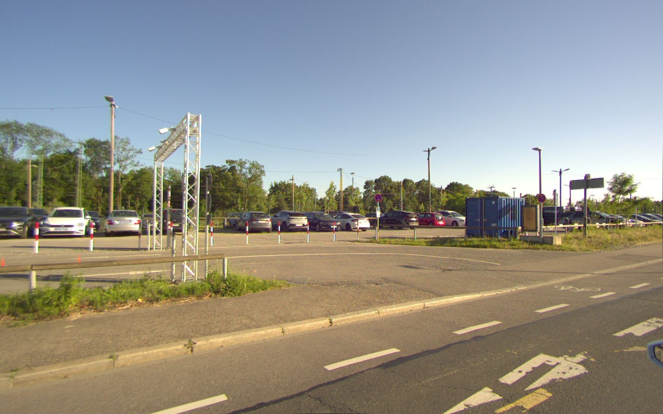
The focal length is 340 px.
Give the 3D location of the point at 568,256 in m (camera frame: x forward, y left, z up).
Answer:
(12.84, -8.85, -1.72)

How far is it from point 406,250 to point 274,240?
6.50 metres

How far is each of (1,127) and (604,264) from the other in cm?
10751

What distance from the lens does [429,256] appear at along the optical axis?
1221cm

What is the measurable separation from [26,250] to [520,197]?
74.2 feet

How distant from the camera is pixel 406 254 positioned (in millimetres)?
12640

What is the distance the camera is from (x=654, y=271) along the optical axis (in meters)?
9.82

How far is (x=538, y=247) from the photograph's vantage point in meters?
15.7

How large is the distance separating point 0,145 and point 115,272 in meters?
99.9

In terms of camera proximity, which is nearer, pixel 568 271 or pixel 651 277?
pixel 651 277

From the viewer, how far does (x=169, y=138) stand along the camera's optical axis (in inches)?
357

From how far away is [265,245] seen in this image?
1450 centimetres

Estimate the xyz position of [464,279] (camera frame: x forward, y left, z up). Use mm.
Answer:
(8486, -3254, -1692)

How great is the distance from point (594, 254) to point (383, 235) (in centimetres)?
1047

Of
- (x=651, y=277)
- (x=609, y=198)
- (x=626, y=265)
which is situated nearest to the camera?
(x=651, y=277)

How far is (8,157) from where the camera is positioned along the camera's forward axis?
78.5 meters

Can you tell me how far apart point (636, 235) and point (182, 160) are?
2554 cm

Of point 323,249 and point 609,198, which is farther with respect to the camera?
point 609,198

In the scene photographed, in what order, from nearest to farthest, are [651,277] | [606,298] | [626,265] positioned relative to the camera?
[606,298] < [651,277] < [626,265]

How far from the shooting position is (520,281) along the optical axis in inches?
338

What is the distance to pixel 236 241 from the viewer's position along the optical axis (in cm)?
1539

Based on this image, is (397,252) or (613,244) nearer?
(397,252)

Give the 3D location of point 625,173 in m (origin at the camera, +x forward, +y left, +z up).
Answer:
(24.41, -20.92, 2.53)
